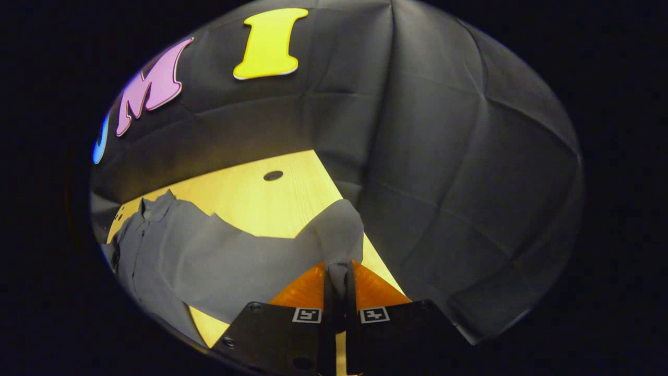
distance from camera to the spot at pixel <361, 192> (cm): 59
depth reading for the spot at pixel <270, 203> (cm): 32
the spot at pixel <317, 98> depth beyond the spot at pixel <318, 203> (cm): 8
